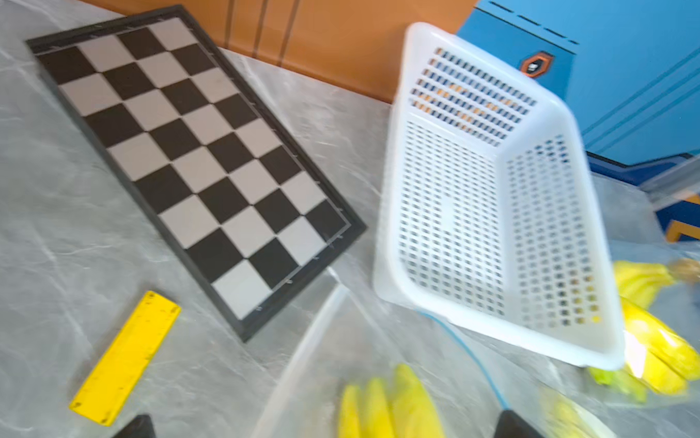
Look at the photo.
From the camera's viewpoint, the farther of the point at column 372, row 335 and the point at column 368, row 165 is the point at column 368, row 165.
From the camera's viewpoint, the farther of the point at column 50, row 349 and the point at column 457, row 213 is the point at column 457, row 213.
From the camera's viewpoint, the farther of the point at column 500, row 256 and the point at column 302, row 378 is the point at column 500, row 256.
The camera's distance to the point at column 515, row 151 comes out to 551 millimeters.
